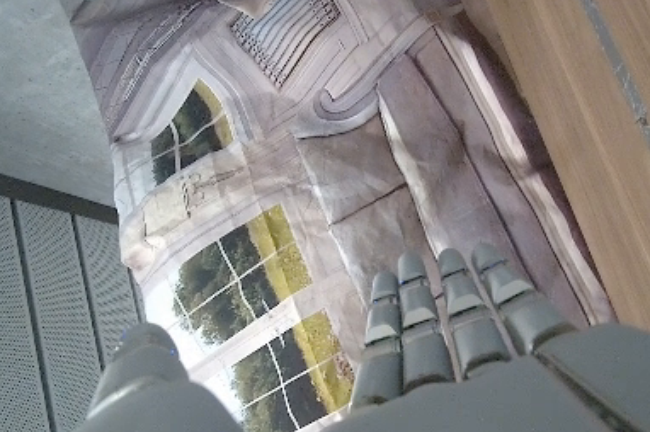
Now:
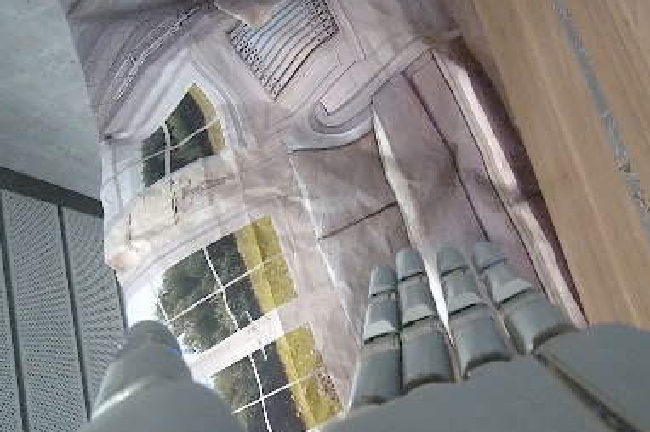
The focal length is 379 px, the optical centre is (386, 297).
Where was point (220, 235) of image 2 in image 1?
[232, 227]
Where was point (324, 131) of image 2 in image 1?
[329, 118]
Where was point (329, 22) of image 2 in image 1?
[330, 7]
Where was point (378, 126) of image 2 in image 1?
[384, 109]
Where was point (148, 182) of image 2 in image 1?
[160, 180]
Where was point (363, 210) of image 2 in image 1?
[372, 193]
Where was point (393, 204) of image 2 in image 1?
[403, 186]
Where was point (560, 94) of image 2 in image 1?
[570, 55]
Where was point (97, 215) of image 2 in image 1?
[109, 220]
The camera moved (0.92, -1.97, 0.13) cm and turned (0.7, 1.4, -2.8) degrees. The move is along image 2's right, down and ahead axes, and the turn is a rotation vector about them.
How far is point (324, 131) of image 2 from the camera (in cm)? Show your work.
Same point in image 1: (329, 118)
Lens distortion: small, but non-square pixels can throw off triangulation
Estimated depth ≈ 72.0 cm
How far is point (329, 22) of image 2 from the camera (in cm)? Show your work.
Same point in image 1: (330, 7)
Lens distortion: small, but non-square pixels can throw off triangulation
Estimated depth ≈ 65.8 cm
